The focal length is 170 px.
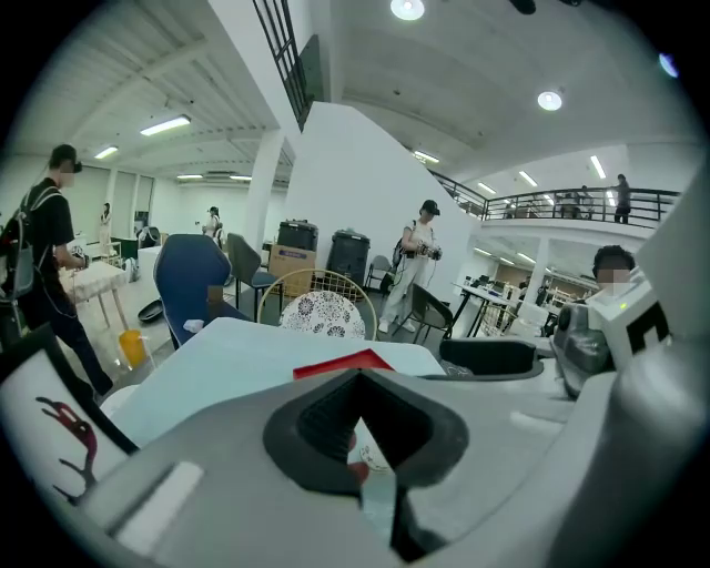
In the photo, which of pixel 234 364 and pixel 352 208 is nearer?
pixel 234 364

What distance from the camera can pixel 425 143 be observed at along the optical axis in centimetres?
458.1

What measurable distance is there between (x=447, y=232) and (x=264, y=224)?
3.410m

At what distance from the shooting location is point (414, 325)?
2205 millimetres

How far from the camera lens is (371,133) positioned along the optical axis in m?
2.529

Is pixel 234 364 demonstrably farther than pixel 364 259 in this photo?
No

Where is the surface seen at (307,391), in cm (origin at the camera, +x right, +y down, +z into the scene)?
(-2.3, 4.9, 6.9)

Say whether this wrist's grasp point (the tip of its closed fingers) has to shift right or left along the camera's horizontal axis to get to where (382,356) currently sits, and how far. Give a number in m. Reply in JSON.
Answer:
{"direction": "right", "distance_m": 0.057}

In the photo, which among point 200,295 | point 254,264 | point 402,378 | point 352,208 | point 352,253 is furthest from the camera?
point 352,208

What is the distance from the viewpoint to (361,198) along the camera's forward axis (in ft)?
9.261

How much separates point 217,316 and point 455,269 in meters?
3.995

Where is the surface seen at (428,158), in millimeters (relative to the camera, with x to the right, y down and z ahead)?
(2681, -4768, 5068)

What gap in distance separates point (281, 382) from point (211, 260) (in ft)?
2.976

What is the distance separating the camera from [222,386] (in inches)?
8.38

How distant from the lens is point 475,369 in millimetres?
141

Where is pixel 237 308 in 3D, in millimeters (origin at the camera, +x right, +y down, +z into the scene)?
(-1193, 234, 1469)

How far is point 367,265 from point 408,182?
181.2 cm

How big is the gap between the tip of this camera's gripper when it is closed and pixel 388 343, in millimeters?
387

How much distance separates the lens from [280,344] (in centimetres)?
36.6

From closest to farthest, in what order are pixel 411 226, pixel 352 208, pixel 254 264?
pixel 254 264 → pixel 411 226 → pixel 352 208

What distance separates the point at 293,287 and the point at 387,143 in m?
3.134

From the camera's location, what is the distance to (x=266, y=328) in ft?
1.332

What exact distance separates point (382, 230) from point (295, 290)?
1.879 m

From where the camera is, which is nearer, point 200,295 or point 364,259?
point 200,295

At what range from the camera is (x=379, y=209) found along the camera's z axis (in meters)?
2.909

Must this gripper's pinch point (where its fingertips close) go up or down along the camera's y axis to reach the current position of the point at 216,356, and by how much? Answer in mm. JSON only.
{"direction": "down", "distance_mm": 91}

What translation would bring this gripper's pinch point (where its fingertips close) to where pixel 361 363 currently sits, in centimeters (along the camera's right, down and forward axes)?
(0.2, 12.6, 25.5)
